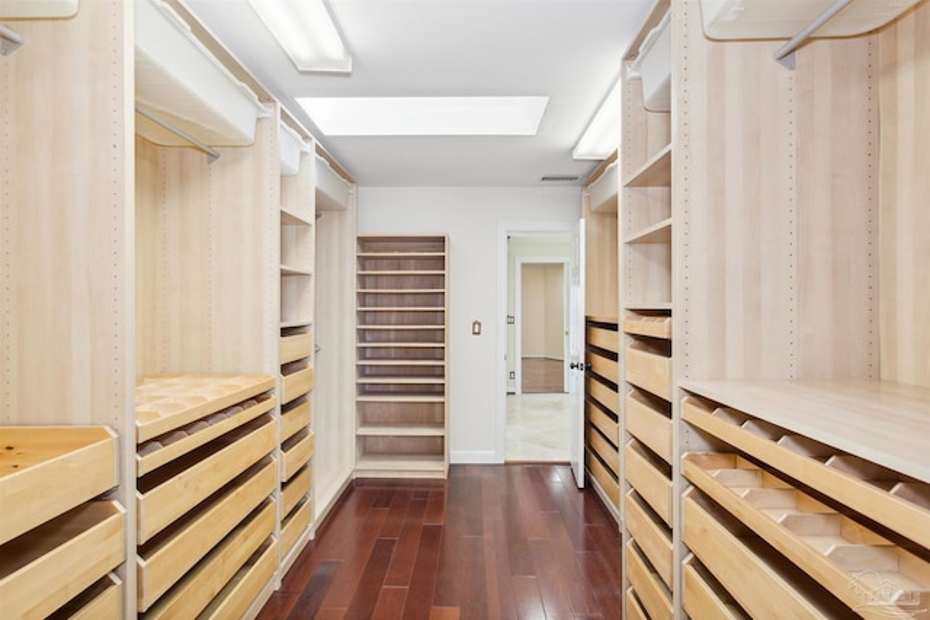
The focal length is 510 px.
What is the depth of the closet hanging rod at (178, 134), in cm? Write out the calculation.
Edge pixels: (135, 105), (217, 160)
Actual size ≈ 39.0 cm
Size in pixels = √((217 − 135)² + (160 − 105)²) = 99 px
Distance from the camera = focal length × actual size ÷ size in pixels = 510 × 39.0 ÷ 99 = 200.9 cm
